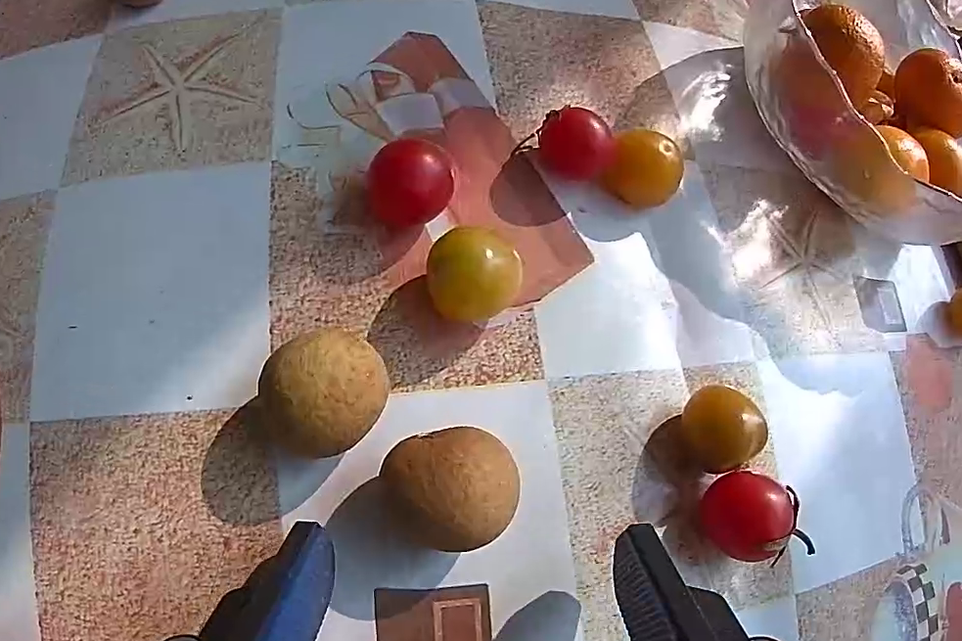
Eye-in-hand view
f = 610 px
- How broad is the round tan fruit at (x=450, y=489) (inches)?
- 1.0 inches
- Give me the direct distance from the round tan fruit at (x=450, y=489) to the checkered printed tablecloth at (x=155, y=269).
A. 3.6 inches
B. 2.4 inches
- A
